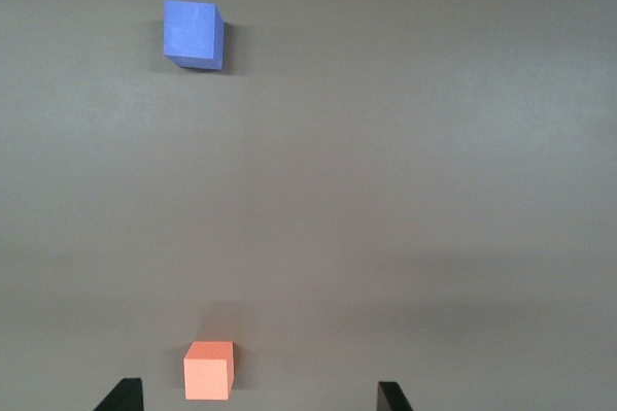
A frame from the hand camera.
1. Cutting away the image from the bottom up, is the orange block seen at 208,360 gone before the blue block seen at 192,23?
Yes.
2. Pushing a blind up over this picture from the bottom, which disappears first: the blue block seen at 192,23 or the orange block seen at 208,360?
The orange block.
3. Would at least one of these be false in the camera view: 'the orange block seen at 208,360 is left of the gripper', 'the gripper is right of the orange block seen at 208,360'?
No.
